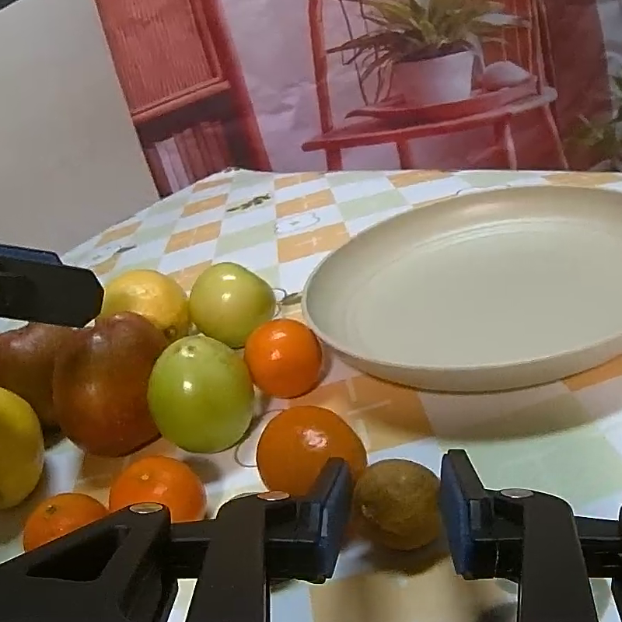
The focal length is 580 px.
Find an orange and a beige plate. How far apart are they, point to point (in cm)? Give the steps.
Orange: at (304, 437), depth ≈ 18.5 cm
Beige plate: at (511, 286), depth ≈ 29.4 cm
Difference across the image ≈ 10.7 cm
Depth difference = 29.4 − 18.5 = 10.9 cm
Straight-line distance = √(difference across the image² + depth difference²) = √(10.7² + 10.9²) = 15.3 cm
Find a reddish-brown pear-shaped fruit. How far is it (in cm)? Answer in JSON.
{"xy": [101, 374], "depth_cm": 22.8}
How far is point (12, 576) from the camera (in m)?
0.060
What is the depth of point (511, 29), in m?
0.890
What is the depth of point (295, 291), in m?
0.361
